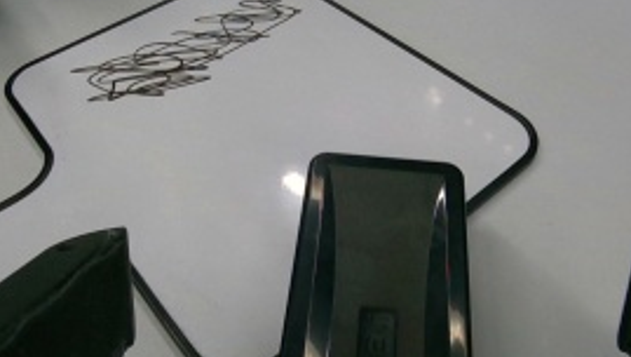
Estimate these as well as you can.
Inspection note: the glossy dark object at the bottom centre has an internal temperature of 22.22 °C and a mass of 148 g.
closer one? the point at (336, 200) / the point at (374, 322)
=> point at (374, 322)
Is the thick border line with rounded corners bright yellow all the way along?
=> No, the thick border line is black.
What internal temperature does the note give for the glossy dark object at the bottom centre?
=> The note gives its internal temperature as 22.22 °C.
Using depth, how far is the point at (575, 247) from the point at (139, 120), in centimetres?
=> 18.3
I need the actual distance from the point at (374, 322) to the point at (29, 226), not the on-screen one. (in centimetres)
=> 14.1
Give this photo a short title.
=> Scribble on a pale surface
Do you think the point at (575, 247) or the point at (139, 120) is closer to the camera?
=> point at (575, 247)
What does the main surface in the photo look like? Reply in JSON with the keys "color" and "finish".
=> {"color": "white or pale grey", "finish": "smooth and slightly shiny"}
